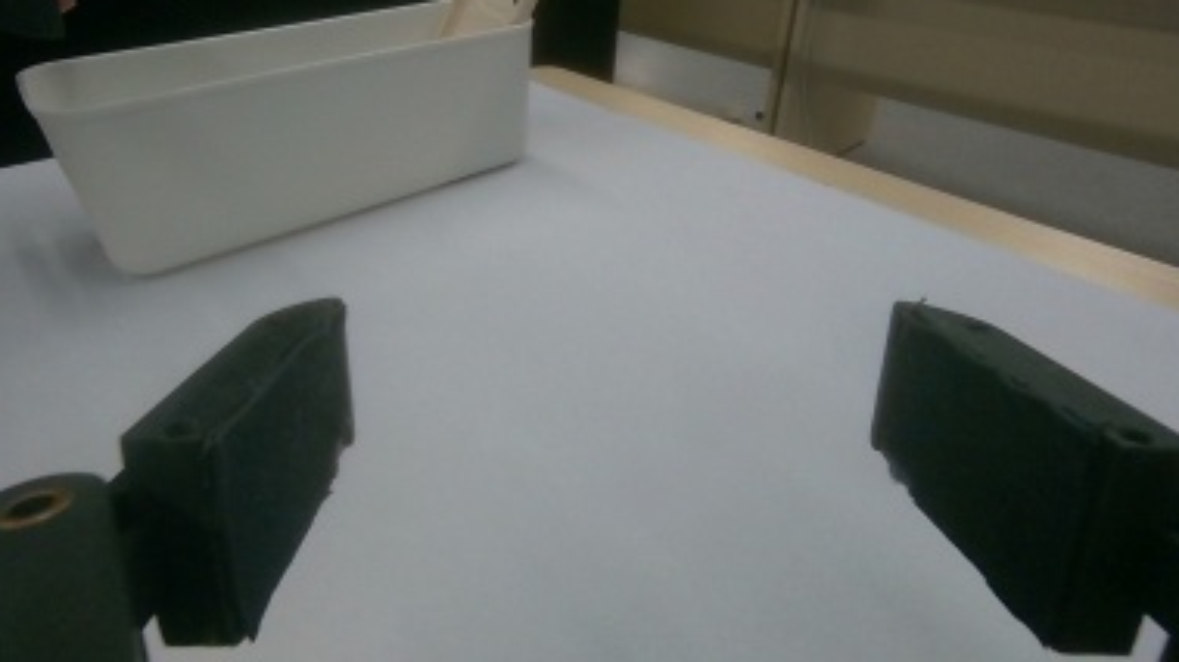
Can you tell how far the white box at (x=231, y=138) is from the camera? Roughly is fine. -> around 34 centimetres
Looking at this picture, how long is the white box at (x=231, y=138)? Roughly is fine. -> around 25 centimetres
